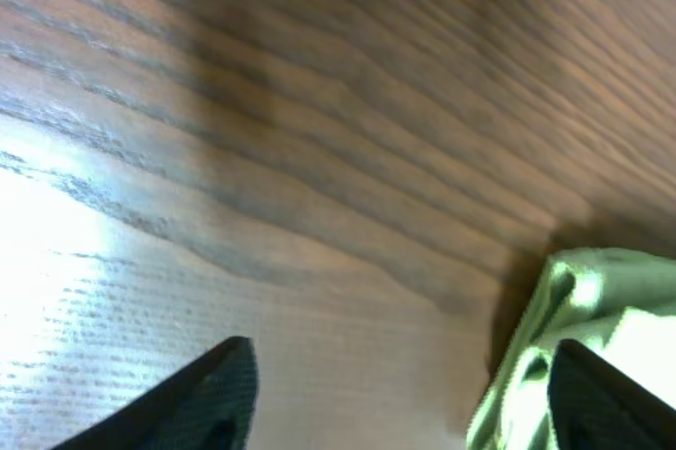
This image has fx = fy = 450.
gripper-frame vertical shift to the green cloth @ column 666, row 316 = Down 1.7 in.
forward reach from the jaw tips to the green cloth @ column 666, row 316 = 2.6 in.
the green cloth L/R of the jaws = Right.
